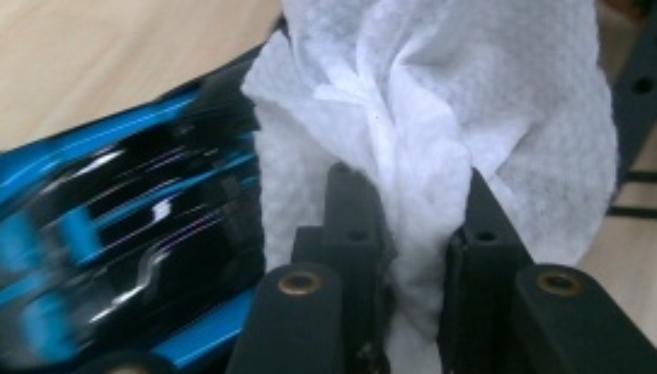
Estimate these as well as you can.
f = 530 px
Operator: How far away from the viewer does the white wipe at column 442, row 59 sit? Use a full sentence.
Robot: Looking through the camera, the white wipe at column 442, row 59 is about 0.104 meters away.
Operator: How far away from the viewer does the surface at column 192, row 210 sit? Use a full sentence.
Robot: Looking through the camera, the surface at column 192, row 210 is about 0.107 meters away.
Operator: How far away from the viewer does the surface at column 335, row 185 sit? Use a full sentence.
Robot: Looking through the camera, the surface at column 335, row 185 is about 0.090 meters away.
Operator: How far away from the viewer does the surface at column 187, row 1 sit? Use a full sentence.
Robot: Looking through the camera, the surface at column 187, row 1 is about 0.174 meters away.
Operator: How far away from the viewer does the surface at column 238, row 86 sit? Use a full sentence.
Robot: Looking through the camera, the surface at column 238, row 86 is about 0.127 meters away.
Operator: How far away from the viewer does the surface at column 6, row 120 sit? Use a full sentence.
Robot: Looking through the camera, the surface at column 6, row 120 is about 0.149 meters away.
